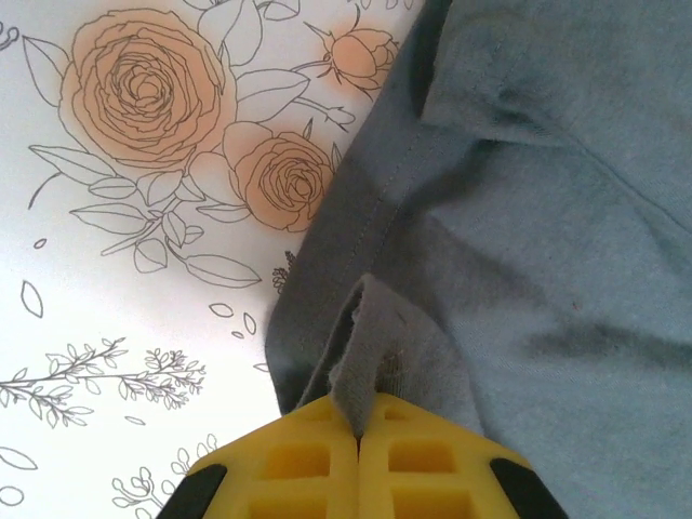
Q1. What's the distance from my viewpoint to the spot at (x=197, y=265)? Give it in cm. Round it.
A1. about 11 centimetres

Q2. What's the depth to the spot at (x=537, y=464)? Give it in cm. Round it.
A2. about 15 centimetres

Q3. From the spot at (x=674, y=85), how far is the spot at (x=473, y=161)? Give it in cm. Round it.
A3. about 7 centimetres

